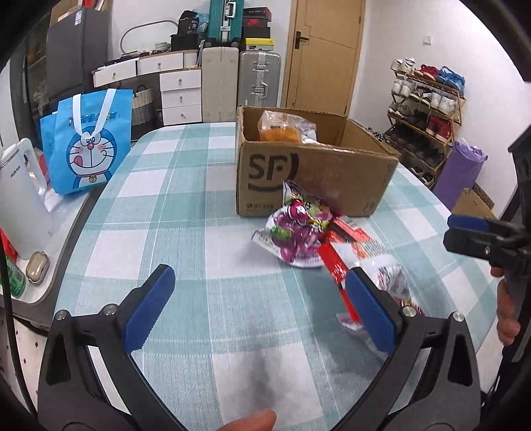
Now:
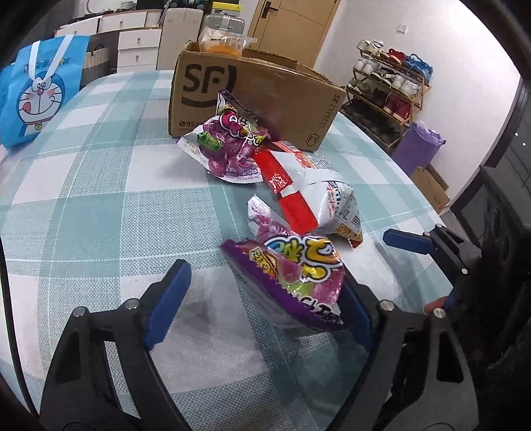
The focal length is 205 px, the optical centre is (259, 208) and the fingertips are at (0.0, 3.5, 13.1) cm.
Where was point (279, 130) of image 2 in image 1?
[339, 204]
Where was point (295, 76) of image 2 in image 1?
[352, 156]
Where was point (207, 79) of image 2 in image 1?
[271, 167]
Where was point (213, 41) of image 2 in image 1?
[273, 129]
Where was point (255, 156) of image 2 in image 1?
[320, 248]
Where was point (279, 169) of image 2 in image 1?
[339, 262]
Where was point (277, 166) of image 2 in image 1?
[338, 259]
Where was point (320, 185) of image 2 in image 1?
[372, 274]
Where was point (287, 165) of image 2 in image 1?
[346, 257]
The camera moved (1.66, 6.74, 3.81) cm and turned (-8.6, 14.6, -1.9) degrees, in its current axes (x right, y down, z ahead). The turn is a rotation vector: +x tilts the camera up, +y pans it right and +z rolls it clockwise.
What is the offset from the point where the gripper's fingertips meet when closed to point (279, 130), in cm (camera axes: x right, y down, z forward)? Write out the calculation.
In image 1: (339, 204)
Lens distortion: too large to triangulate
Estimated depth ≈ 29.7 cm
Right of the camera ≈ 3.1 cm
Down from the camera ≈ -11.9 cm
Offset = (right, down, depth) - fingertips = (3.1, -11.9, 29.7) - (0.0, 3.5, 13.1) = (3.1, -15.4, 16.6) cm
Would closing now pinch that exact spot? no
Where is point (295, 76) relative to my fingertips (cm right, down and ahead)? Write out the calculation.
In image 1: (352, 156)
Lens distortion: too large to triangulate
Estimated depth ≈ 23.0 cm
Right of the camera ≈ 4.8 cm
Down from the camera ≈ -17.6 cm
Offset = (right, down, depth) - fingertips = (4.8, -17.6, 23.0) - (0.0, 3.5, 13.1) = (4.8, -21.1, 9.9) cm
Would closing now pinch that exact spot? no
